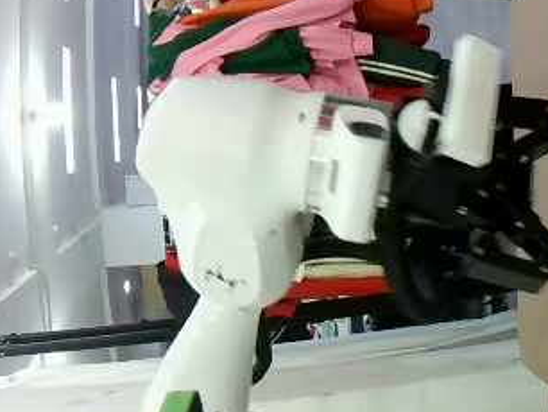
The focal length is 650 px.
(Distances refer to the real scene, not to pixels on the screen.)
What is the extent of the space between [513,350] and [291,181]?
1866mm

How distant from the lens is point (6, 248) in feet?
12.155

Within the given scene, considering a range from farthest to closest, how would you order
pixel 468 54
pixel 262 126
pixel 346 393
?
1. pixel 346 393
2. pixel 262 126
3. pixel 468 54

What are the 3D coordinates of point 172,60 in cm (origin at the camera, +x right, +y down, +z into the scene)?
(-30.1, -42.3, 185.8)

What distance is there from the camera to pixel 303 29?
1.790 meters

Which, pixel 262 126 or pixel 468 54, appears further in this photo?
pixel 262 126

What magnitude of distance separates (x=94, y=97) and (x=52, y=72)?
79.2cm

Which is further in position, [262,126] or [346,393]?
[346,393]

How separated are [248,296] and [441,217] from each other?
14.3 centimetres

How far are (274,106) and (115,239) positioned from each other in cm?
524.3

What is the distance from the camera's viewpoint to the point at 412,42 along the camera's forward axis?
75.30 inches

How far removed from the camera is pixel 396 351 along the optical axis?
2141 mm

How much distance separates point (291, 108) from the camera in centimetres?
43.3

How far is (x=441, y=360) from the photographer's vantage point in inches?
80.03

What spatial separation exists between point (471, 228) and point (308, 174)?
0.115m

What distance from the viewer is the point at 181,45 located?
184.9cm

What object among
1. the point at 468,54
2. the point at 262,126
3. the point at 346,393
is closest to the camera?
the point at 468,54

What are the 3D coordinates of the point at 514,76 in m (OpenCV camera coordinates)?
(0.360, -0.199, 0.922)

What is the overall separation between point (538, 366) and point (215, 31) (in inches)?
52.02

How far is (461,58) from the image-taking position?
35.8 centimetres

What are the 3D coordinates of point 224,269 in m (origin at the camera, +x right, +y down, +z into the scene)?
(-0.034, 0.043, 0.439)

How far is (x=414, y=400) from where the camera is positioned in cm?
185.4
